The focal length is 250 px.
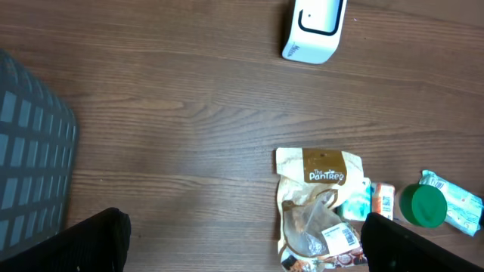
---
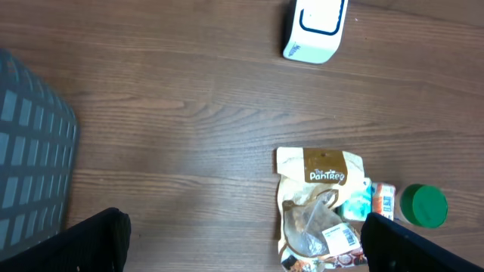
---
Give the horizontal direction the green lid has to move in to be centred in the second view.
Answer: left
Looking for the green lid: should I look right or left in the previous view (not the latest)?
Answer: right
